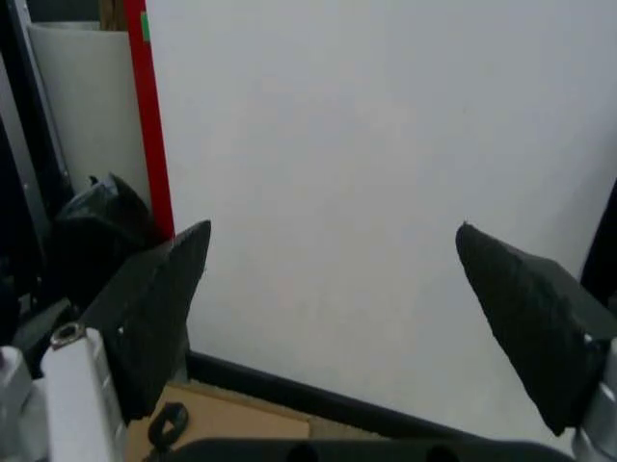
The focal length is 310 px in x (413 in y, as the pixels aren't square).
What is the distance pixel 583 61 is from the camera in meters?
0.334

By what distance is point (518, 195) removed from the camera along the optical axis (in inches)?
15.42

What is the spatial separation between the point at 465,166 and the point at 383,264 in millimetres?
150

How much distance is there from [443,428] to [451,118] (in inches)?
15.68

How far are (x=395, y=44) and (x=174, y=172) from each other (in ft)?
1.190

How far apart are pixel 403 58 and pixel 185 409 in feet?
1.718

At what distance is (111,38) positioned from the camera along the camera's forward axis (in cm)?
66.3

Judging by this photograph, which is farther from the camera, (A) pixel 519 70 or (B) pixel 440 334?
(B) pixel 440 334

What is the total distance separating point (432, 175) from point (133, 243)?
21.47 inches

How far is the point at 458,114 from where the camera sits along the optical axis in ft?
1.246

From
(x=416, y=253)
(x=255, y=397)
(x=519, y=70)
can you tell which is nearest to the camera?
(x=519, y=70)

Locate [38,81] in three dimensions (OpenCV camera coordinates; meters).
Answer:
(-0.648, -0.273, 0.744)

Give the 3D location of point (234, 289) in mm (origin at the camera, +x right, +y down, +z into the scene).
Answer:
(-130, 76, 560)

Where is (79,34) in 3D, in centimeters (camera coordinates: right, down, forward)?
(-48.0, -31.3, 65.1)

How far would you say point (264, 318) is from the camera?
56.5 centimetres

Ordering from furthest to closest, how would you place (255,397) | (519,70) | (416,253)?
(255,397) → (416,253) → (519,70)

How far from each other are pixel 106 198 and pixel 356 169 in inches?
19.37

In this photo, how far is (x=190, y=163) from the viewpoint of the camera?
0.498 metres

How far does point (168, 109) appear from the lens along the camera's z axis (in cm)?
47.6

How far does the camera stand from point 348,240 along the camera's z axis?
47.2 cm

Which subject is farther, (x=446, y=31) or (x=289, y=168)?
(x=289, y=168)

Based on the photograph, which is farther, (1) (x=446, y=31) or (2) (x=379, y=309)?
(2) (x=379, y=309)

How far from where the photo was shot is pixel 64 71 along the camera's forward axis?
2.241ft
